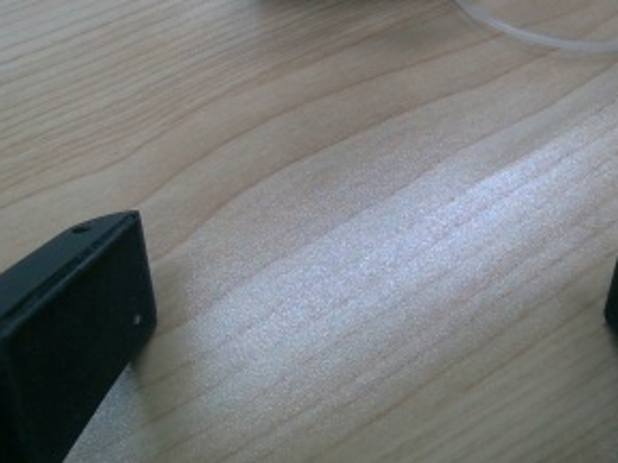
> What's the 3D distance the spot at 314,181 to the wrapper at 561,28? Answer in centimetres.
Around 8.3 cm.
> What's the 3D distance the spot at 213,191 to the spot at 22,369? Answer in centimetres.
Around 6.0 cm.
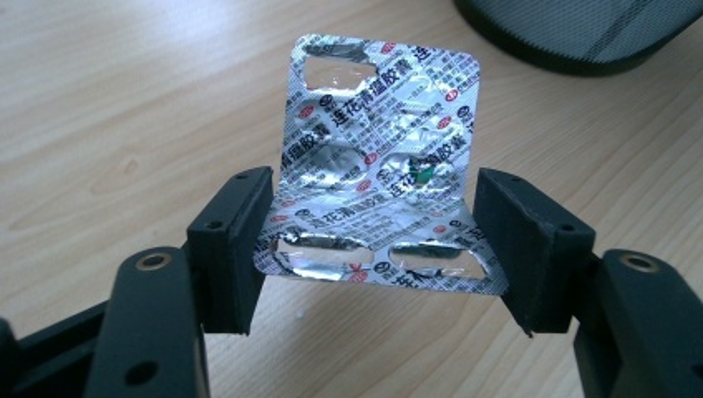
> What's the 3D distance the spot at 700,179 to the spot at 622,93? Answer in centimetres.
Around 8.0 cm.
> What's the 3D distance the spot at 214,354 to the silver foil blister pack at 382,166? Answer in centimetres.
Around 12.9 cm.
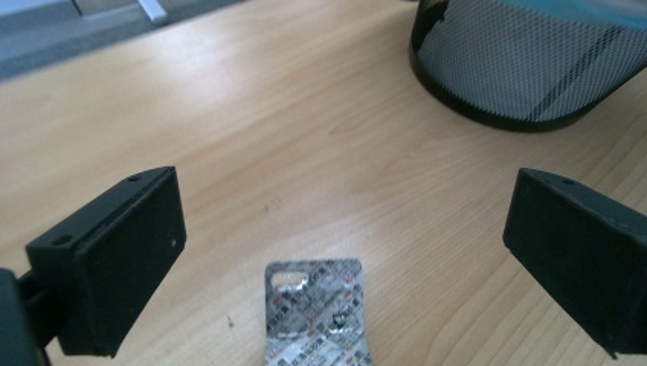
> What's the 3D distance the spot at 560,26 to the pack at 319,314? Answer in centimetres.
Around 23.4 cm.
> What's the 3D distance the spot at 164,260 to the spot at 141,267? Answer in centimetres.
Around 1.0 cm.
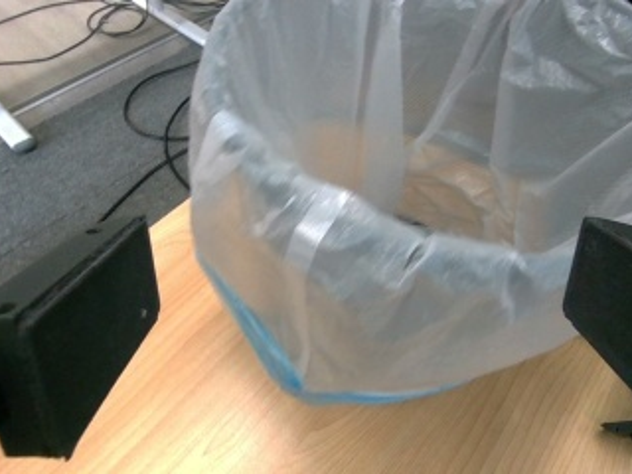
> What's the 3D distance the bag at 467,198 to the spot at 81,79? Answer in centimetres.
Around 170.2 cm.
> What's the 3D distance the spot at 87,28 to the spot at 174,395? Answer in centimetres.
Around 195.1 cm.
